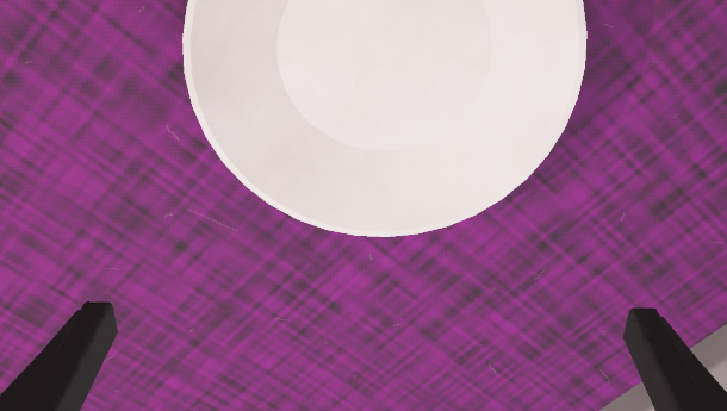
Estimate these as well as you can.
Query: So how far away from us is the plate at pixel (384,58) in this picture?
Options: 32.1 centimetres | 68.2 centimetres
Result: 32.1 centimetres
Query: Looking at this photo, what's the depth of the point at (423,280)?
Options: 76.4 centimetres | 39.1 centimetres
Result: 39.1 centimetres
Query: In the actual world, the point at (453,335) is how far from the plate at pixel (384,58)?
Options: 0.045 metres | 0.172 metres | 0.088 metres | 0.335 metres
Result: 0.172 metres
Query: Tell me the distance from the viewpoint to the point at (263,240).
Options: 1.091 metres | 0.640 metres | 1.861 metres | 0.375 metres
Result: 0.375 metres
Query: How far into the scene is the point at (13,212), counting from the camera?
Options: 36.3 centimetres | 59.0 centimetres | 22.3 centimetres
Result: 36.3 centimetres
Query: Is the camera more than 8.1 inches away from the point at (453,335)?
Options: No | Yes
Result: Yes
